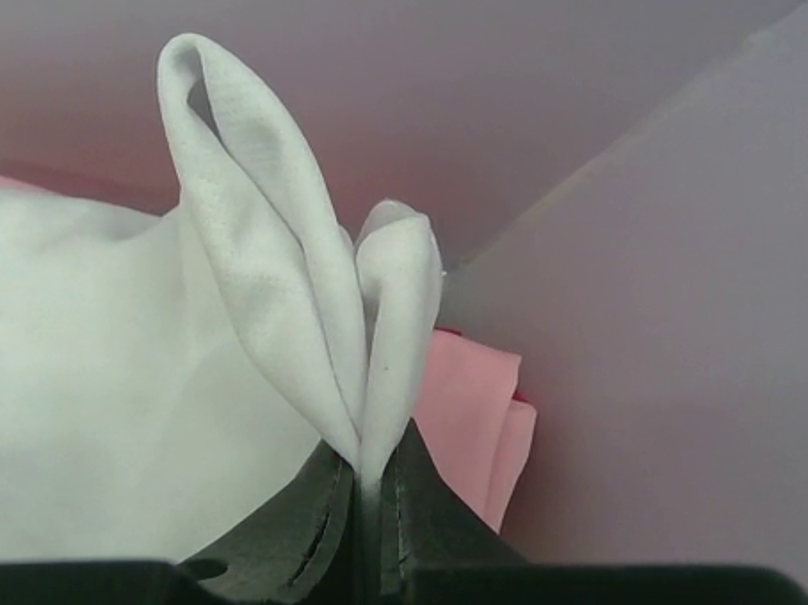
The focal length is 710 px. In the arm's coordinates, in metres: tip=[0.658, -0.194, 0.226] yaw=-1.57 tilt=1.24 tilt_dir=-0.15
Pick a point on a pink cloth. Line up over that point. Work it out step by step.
Pink cloth: pixel (477, 426)
Where the gripper would land: (375, 432)
Error right in the image ~ 0.076 m
Error up in the image ~ 0.026 m
Image right, in the arm's axes = (cos(yaw), sin(yaw)) = (cos(-1.57), sin(-1.57)) = (0.001, -1.000)
Image up, in the arm's axes = (-sin(yaw), cos(yaw)) = (1.000, 0.001)
Move = error right * image right + error up * image up = 0.076 * (0.001, -1.000) + 0.026 * (1.000, 0.001) = (0.026, -0.076) m
New position = tip + move = (0.658, -0.194) + (0.026, -0.076) = (0.684, -0.270) m
Distance to move = sqrt(0.026**2 + (-0.076)**2) = 0.080 m
Lined up already (within 0.02 m)? 0.080 >= 0.02, so no
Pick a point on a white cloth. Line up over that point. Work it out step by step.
White cloth: pixel (70, 379)
Where the gripper would land: (375, 432)
Error right in the image ~ -0.065 m
Error up in the image ~ 0.027 m
Image right, in the arm's axes = (cos(yaw), sin(yaw)) = (cos(-1.57), sin(-1.57)) = (0.001, -1.000)
Image up, in the arm's axes = (-sin(yaw), cos(yaw)) = (1.000, 0.001)
Move = error right * image right + error up * image up = -0.065 * (0.001, -1.000) + 0.027 * (1.000, 0.001) = (0.027, 0.065) m
New position = tip + move = (0.658, -0.194) + (0.027, 0.065) = (0.685, -0.129) m
Distance to move = sqrt(0.027**2 + 0.065**2) = 0.070 m
Lined up already (within 0.02 m)? 0.070 >= 0.02, so no
